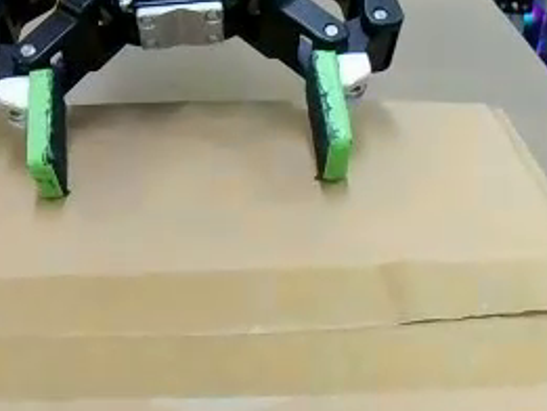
I need to know: is the point at x=281, y=267 over 420 mm from the camera?
=> No.
Which lies at the greater depth: the point at x=187, y=66 or the point at x=9, y=196?
=> point at x=187, y=66
Depth of the point at x=527, y=189 from the viewer, in millimeters? Leave out the unit.
=> 240
What distance is the point at x=120, y=200 from the camera at, in millimeters? Leave out the unit.
=> 237
How far away does the point at x=483, y=17 sit from the point where this was shot, in millimeters? Leave out the unit.
=> 652
Report the depth value at the point at x=128, y=376. (in millimeters) Leave out the unit.
=> 175
